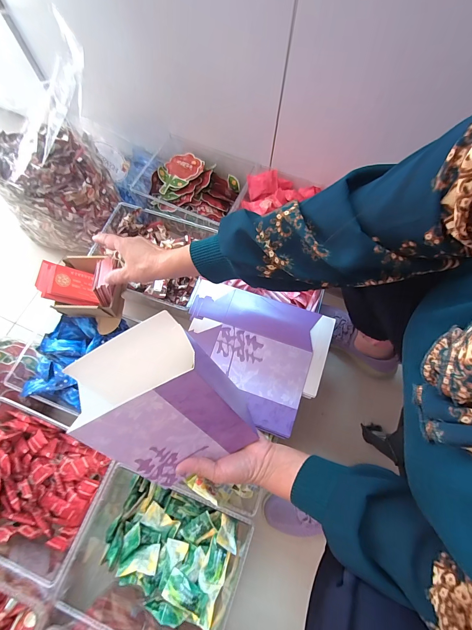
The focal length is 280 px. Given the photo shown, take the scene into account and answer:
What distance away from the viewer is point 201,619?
447mm

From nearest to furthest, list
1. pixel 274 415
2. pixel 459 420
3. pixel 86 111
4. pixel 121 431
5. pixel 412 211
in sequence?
1. pixel 459 420
2. pixel 412 211
3. pixel 121 431
4. pixel 274 415
5. pixel 86 111

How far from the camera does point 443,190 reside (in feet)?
0.617

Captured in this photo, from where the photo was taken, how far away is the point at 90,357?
1.100ft

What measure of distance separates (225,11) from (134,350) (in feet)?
2.377

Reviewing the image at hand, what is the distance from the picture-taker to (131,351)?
34.5cm

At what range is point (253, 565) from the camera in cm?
55.5

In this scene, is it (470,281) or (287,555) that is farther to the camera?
(287,555)

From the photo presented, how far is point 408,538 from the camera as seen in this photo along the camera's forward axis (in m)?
0.263

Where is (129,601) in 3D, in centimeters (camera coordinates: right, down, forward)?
(-18.6, 50.0, 49.1)

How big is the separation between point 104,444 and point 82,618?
1.069 feet

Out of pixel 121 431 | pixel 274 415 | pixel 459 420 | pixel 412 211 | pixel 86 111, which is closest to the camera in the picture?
pixel 459 420

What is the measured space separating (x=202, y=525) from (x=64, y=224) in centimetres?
65.7

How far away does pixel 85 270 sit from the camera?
0.560m

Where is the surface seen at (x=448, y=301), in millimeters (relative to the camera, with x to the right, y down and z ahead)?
(189, -12, 251)

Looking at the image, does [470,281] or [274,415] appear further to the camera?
[274,415]

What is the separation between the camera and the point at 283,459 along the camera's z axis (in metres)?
0.366

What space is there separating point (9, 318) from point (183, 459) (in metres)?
0.638

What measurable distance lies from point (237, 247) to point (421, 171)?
0.184m

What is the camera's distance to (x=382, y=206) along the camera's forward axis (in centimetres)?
23.1

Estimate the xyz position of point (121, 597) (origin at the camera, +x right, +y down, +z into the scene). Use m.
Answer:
(-0.200, 0.492, 0.490)

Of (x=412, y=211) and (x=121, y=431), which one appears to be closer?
(x=412, y=211)

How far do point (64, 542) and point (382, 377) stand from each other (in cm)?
70.1
